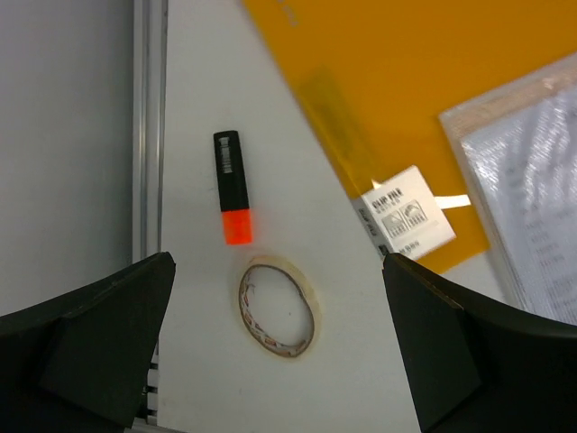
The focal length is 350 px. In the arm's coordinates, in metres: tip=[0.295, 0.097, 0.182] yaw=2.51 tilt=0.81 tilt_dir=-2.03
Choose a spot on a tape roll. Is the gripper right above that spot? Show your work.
Tape roll: at (279, 309)
Where the gripper would land: (320, 222)
Error right in the image: about -0.041 m
Error up in the image: about -0.086 m
Image right, in the arm's axes = (cos(yaw), sin(yaw)) = (cos(2.51), sin(2.51)) = (-0.807, 0.590)
Image up, in the arm's axes = (-sin(yaw), cos(yaw)) = (-0.590, -0.807)
Move = error right * image right + error up * image up = -0.041 * (-0.807, 0.590) + (-0.086) * (-0.590, -0.807) = (0.084, 0.045) m
Goal = tip + move = (0.295, 0.097) + (0.084, 0.045) = (0.379, 0.142) m
Length of the move = sqrt(0.084^2 + 0.045^2) = 0.095 m
Lined up (within 0.02 m)? 0.095 >= 0.02, so no
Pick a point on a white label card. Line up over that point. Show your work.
White label card: at (407, 219)
Where the gripper would land: (320, 222)
Error right in the image: about 0.075 m
Error up in the image: about 0.004 m
Image right, in the arm's axes = (cos(yaw), sin(yaw)) = (cos(2.51), sin(2.51)) = (-0.807, 0.590)
Image up, in the arm's axes = (-sin(yaw), cos(yaw)) = (-0.590, -0.807)
Move = error right * image right + error up * image up = 0.075 * (-0.807, 0.590) + 0.004 * (-0.590, -0.807) = (-0.063, 0.041) m
Goal = tip + move = (0.295, 0.097) + (-0.063, 0.041) = (0.232, 0.138) m
Length of the move = sqrt((-0.063)^2 + 0.041^2) = 0.075 m
Already lined up (within 0.02 m)? 0.075 >= 0.02, so no
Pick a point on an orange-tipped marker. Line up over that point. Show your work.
Orange-tipped marker: at (233, 187)
Where the gripper would land: (320, 222)
Error right in the image: about -0.079 m
Error up in the image: about 0.033 m
Image right, in the arm's axes = (cos(yaw), sin(yaw)) = (cos(2.51), sin(2.51)) = (-0.807, 0.590)
Image up, in the arm's axes = (-sin(yaw), cos(yaw)) = (-0.590, -0.807)
Move = error right * image right + error up * image up = -0.079 * (-0.807, 0.590) + 0.033 * (-0.590, -0.807) = (0.044, -0.073) m
Goal = tip + move = (0.295, 0.097) + (0.044, -0.073) = (0.339, 0.024) m
Length of the move = sqrt(0.044^2 + (-0.073)^2) = 0.085 m
Already lined up (within 0.02 m)? 0.085 >= 0.02, so no
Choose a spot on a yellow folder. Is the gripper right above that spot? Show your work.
Yellow folder: at (406, 90)
Where the gripper would land: (320, 222)
Error right in the image: about 0.073 m
Error up in the image: about 0.112 m
Image right, in the arm's axes = (cos(yaw), sin(yaw)) = (cos(2.51), sin(2.51)) = (-0.807, 0.590)
Image up, in the arm's axes = (-sin(yaw), cos(yaw)) = (-0.590, -0.807)
Move = error right * image right + error up * image up = 0.073 * (-0.807, 0.590) + 0.112 * (-0.590, -0.807) = (-0.125, -0.047) m
Goal = tip + move = (0.295, 0.097) + (-0.125, -0.047) = (0.170, 0.050) m
Length of the move = sqrt((-0.125)^2 + (-0.047)^2) = 0.134 m
Lined up (within 0.02 m)? 0.134 >= 0.02, so no
